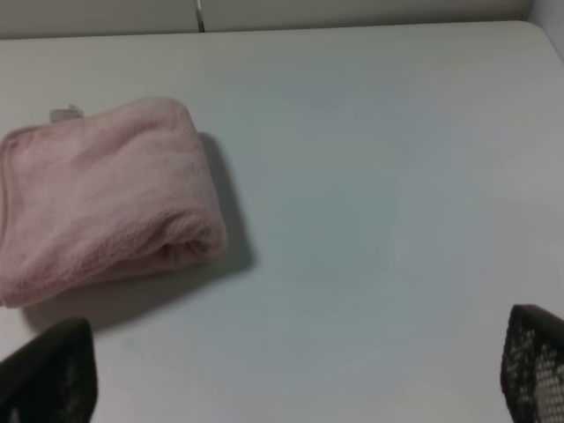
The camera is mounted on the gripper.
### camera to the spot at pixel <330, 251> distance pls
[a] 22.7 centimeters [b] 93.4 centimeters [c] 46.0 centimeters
[c] 46.0 centimeters

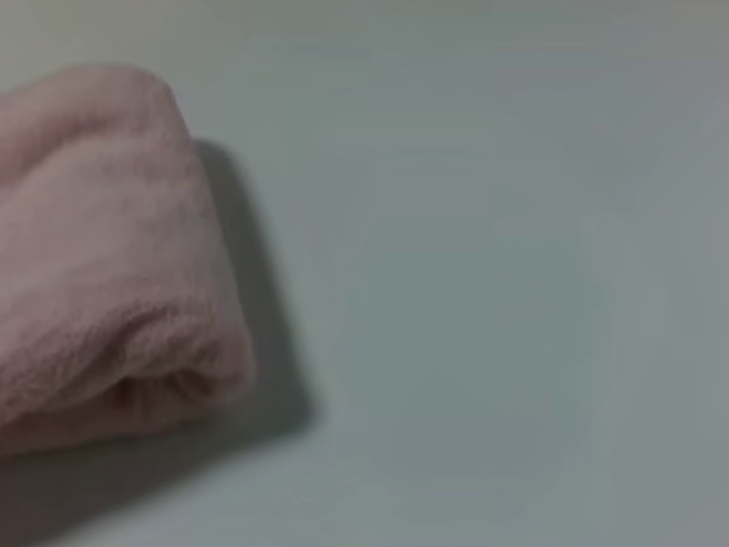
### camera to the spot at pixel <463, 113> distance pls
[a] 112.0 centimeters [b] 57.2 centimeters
[b] 57.2 centimeters

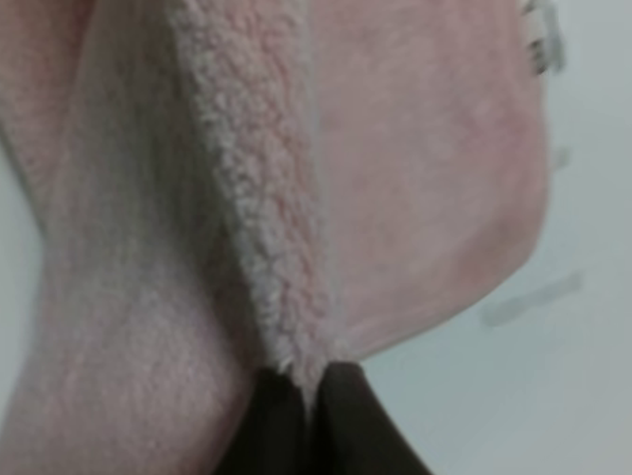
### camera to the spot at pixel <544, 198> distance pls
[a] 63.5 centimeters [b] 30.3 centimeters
[b] 30.3 centimeters

